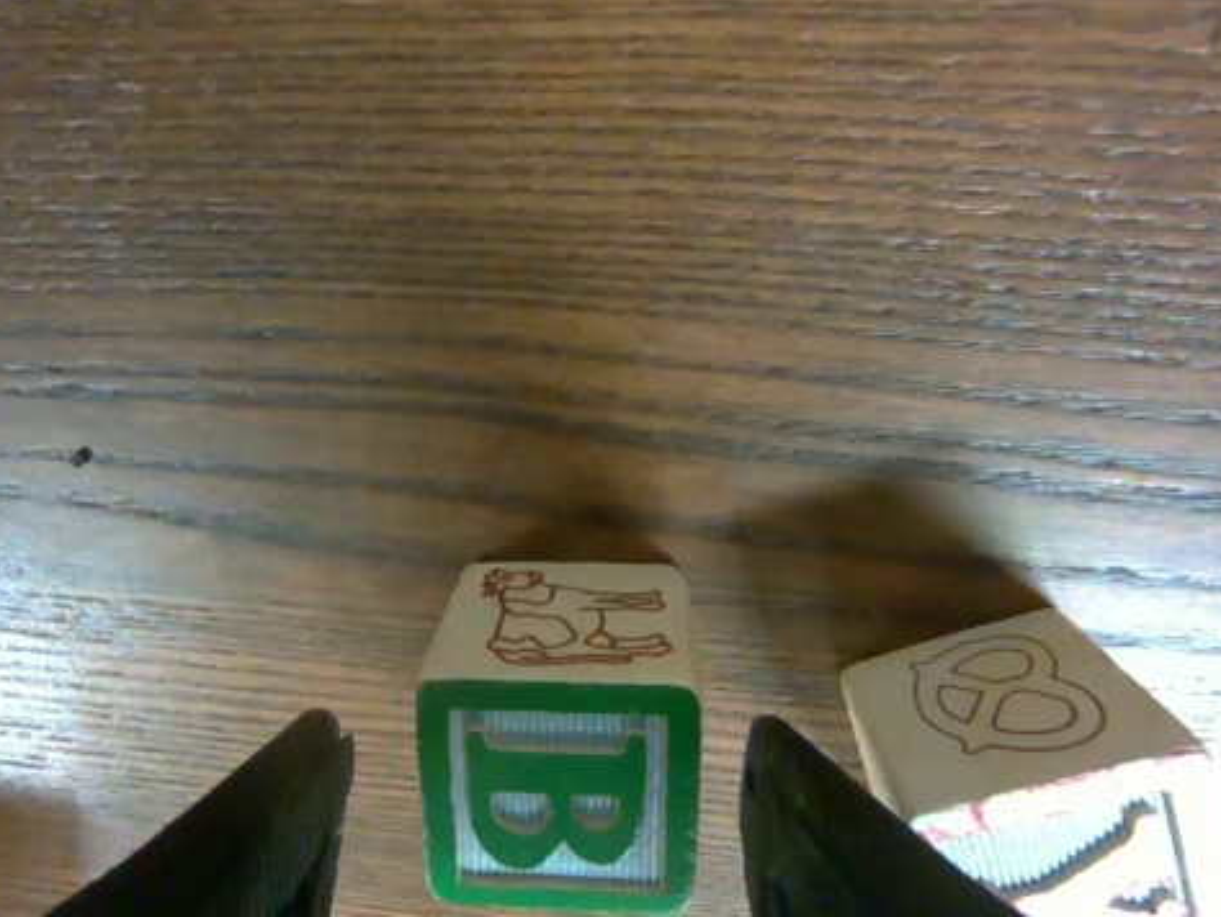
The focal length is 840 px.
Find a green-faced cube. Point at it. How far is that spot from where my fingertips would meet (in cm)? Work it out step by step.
Where the fingertips would meet: pixel (536, 757), depth ≈ 9.5 cm
Green-faced cube: pixel (560, 707), depth ≈ 8.7 cm
Ahead = object depth - fingertip depth = 8.7 - 9.5 = -0.8 cm
Right of the fingertips ≈ 0.2 cm
Down from the fingertips ≈ -0.8 cm
Total distance = √(ahead² + right² + down²) = √((-0.8)² + 0.2² + (-0.8)²) = 1.1 cm
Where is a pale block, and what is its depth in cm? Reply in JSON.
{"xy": [1036, 763], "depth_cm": 8.9}
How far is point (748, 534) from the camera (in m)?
0.112
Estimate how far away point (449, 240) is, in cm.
10.6
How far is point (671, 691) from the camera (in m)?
0.086
